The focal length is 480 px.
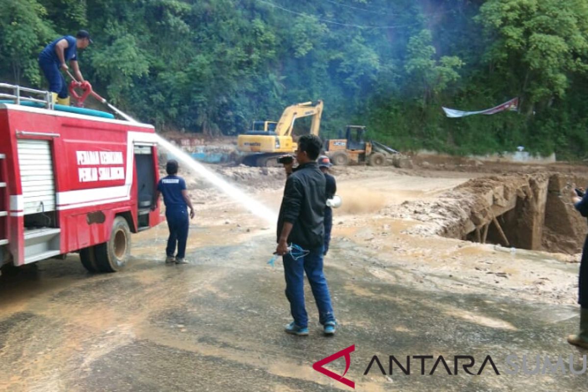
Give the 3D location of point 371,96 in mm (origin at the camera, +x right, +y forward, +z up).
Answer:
(5804, 36250, 7463)

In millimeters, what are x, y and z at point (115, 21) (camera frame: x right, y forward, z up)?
(-9447, 25562, 9265)

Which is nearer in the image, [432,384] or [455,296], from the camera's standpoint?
[432,384]

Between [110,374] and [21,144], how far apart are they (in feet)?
8.75

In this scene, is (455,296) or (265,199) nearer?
(455,296)

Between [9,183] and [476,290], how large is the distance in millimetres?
5698

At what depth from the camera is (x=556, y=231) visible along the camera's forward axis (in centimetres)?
2117

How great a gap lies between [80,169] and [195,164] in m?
15.6

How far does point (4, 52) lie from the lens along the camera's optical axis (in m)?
21.6

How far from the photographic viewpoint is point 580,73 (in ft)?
112

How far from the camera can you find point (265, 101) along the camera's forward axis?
3189cm

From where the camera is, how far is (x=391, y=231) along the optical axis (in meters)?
10.3

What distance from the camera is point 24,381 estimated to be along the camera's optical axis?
11.9 ft

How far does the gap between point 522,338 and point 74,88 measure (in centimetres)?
715

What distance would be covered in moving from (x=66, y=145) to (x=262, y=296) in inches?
115

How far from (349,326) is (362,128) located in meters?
23.7

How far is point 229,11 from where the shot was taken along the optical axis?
1222 inches

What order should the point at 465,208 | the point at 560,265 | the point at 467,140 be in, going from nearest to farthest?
the point at 560,265 < the point at 465,208 < the point at 467,140

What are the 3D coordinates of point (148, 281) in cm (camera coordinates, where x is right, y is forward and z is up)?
(-194, 641, -114)

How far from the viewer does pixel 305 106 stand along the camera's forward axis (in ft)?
90.1

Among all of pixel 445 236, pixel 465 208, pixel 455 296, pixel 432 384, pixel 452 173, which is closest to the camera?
pixel 432 384

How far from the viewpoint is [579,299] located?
437 cm

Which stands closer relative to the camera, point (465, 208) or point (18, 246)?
point (18, 246)
